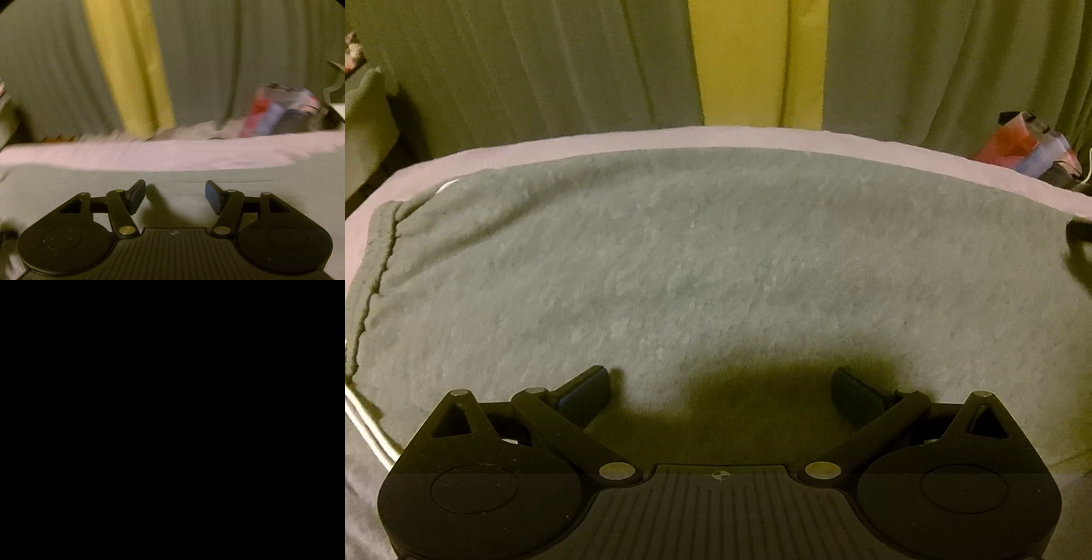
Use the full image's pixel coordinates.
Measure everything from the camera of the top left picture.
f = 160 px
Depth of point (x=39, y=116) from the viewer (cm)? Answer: About 103.6 centimetres
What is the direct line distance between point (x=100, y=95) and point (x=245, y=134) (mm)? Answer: About 838 millimetres
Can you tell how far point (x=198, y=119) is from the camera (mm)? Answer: About 943 millimetres
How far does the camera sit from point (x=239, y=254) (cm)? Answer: About 4.2 centimetres
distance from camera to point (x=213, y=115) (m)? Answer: About 0.910 metres
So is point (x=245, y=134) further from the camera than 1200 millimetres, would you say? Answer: No
